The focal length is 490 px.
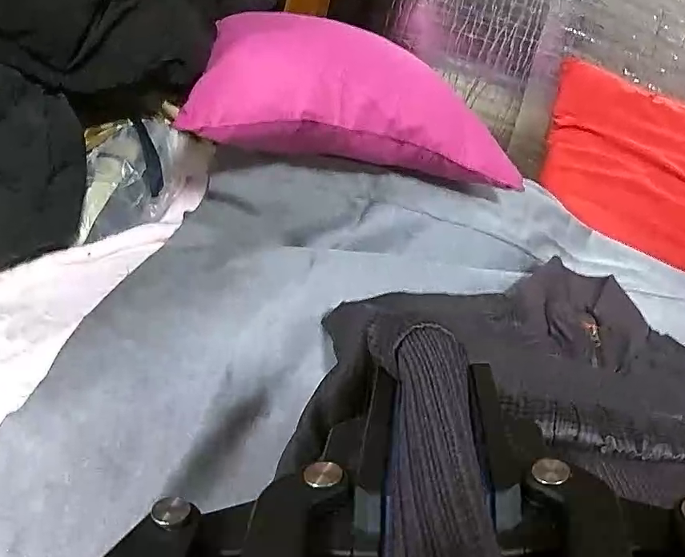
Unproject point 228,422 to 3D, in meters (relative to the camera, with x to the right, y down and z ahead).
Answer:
(-0.088, 0.107, 0.353)

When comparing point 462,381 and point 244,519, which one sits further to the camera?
point 462,381

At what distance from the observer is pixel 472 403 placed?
10.2 centimetres

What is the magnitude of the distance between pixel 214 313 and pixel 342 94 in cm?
25.7

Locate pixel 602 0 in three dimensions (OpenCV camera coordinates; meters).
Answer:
(0.493, -0.552, 0.757)

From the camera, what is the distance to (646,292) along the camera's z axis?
0.623 meters

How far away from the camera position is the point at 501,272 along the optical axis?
1.874 ft

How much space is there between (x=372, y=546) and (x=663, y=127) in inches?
39.10

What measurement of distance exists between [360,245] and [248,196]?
0.152 m

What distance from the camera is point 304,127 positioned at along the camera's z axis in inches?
19.55

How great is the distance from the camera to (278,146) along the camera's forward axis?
54.5 centimetres

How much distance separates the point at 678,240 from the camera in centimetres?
73.9

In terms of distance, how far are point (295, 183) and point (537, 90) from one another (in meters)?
0.627

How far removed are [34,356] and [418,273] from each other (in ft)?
1.358

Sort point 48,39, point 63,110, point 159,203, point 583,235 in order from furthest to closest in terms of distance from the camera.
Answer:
point 583,235
point 159,203
point 63,110
point 48,39

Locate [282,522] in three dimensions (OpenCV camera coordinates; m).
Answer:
(-0.011, 0.039, 0.071)

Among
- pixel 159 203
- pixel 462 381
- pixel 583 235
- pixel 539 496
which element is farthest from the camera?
pixel 583 235

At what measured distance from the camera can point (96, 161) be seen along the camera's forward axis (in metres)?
0.525

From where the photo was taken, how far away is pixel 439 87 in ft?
1.893

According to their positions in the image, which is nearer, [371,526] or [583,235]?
[371,526]

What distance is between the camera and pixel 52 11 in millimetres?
368

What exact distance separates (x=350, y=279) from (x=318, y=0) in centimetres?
54.9

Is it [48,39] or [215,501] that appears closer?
[215,501]
